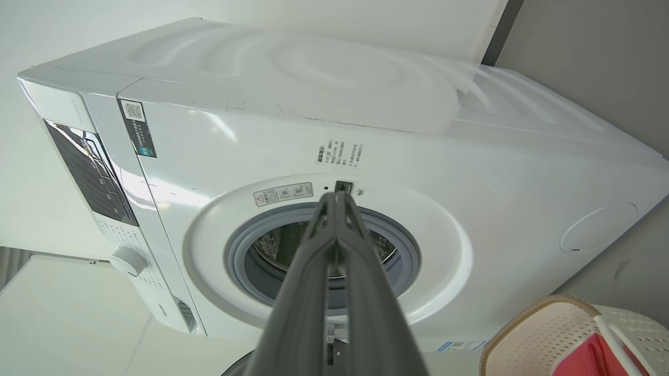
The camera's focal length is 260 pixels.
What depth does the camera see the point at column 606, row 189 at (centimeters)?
Roughly 33.0 centimetres.
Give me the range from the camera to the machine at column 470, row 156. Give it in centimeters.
Roughly 29.4 centimetres.
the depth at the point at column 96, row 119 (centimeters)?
Roughly 26.5 centimetres.
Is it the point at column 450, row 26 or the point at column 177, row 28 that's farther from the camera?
The point at column 450, row 26.
